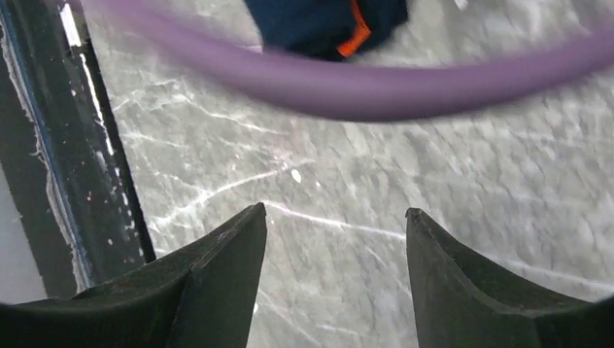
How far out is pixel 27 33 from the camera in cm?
33.8

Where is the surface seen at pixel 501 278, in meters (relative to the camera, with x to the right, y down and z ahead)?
(0.039, 0.021, 0.081)

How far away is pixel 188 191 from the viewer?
0.31 m

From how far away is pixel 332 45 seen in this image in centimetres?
21.3

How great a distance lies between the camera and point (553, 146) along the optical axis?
0.21 meters

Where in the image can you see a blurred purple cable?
[367, 87]

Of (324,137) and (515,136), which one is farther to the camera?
(324,137)

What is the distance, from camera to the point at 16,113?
1.169ft

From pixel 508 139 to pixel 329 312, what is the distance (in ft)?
0.53

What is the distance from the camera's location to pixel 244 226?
0.404 feet

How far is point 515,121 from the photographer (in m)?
0.22

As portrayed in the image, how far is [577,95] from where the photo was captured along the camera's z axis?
205mm

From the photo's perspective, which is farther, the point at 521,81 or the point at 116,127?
the point at 116,127

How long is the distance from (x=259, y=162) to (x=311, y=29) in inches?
4.28

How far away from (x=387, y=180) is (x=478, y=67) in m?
0.08

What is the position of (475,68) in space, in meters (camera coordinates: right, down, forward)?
(0.092, -0.057, 0.220)

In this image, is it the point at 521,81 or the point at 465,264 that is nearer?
the point at 465,264

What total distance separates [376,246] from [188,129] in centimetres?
15.2
